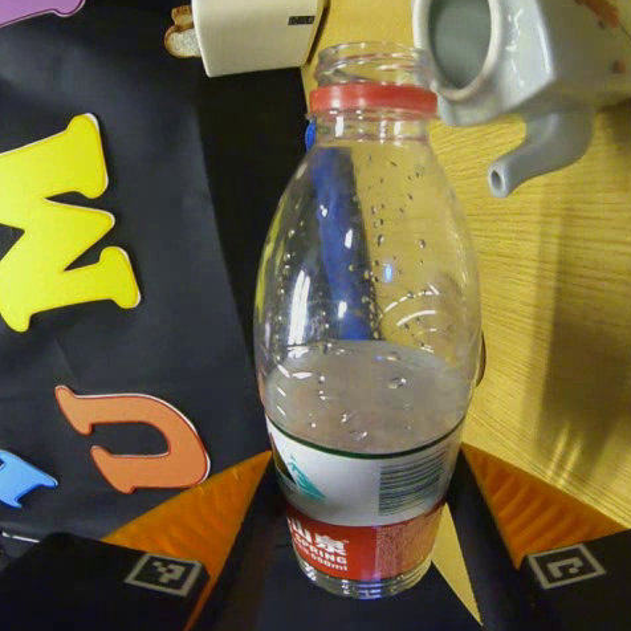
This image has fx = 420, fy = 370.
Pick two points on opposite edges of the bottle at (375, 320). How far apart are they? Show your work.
Actual size ≈ 5.1 cm
Edges: (255, 320), (479, 320)
Apparent size = 479 - 255 = 224 px
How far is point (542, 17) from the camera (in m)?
0.060
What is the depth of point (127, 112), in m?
0.542
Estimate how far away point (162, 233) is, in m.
0.595
